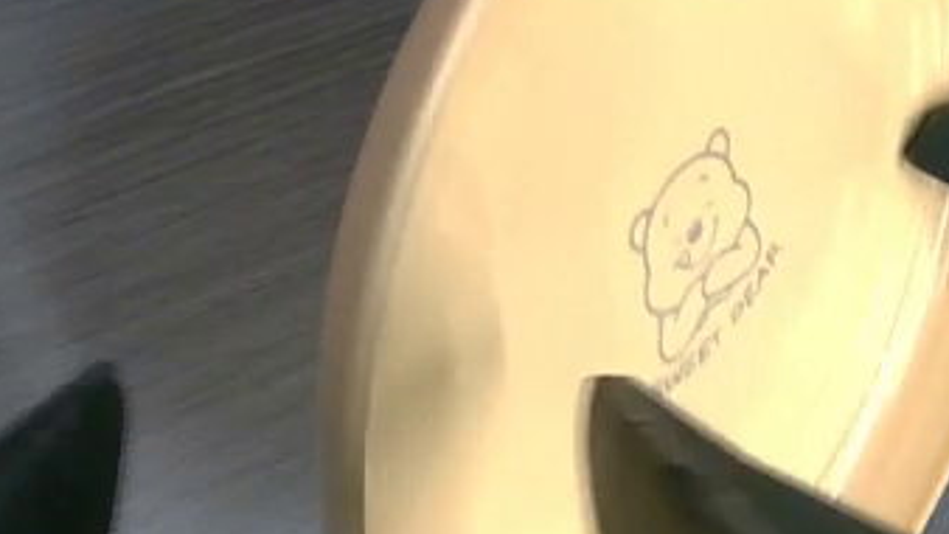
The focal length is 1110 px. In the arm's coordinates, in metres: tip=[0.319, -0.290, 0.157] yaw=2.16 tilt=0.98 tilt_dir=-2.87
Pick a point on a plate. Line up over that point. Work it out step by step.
Plate: pixel (728, 223)
Spot straight below the gripper: (365, 391)
Error right in the image ≈ 0.087 m
Error up in the image ≈ 0.026 m
Image right, in the arm's axes = (cos(yaw), sin(yaw)) = (cos(2.16), sin(2.16)) = (-0.556, 0.831)
Image up, in the arm's axes = (-sin(yaw), cos(yaw)) = (-0.831, -0.556)
Move = error right * image right + error up * image up = 0.087 * (-0.556, 0.831) + 0.026 * (-0.831, -0.556) = (-0.070, 0.058) m
Target = tip + move = (0.319, -0.290) + (-0.070, 0.058) = (0.249, -0.232) m
Distance to move = sqrt((-0.070)^2 + 0.058^2) = 0.091 m
Lined up to begin with (within 0.02 m)? 0.091 >= 0.02, so no
